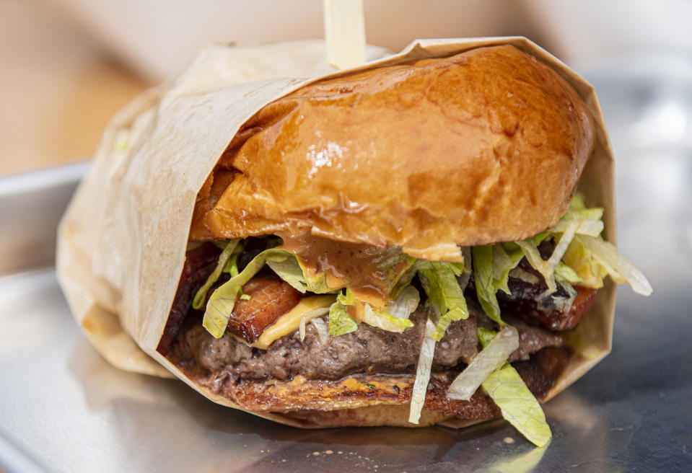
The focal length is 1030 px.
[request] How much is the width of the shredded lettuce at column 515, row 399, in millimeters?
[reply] about 9mm
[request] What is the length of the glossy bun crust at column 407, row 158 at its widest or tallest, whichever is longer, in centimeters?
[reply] about 9.5cm
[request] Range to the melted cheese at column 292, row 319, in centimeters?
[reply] about 27.1cm
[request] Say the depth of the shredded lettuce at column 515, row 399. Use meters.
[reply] about 0.272m
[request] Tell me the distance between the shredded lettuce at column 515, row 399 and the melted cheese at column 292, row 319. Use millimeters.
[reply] about 63mm
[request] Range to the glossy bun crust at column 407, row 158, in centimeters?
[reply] about 24.0cm
